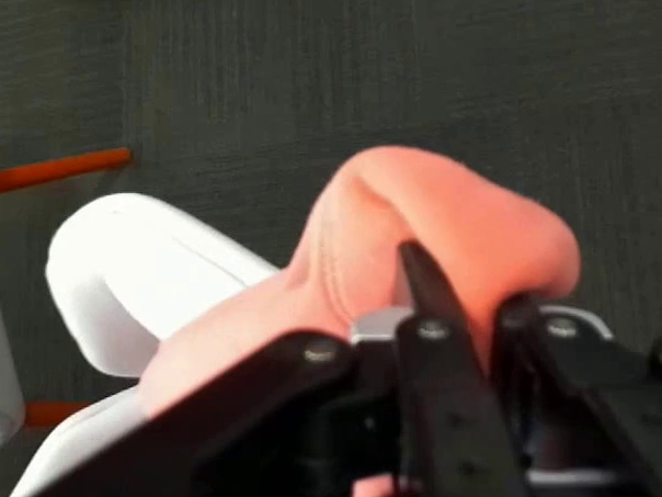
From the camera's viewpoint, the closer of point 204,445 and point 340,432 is point 204,445.
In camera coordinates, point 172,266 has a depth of 0.55 m.
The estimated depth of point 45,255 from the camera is 1.70 m.
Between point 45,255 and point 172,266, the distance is 1.25 m.
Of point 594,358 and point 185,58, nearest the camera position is point 594,358.
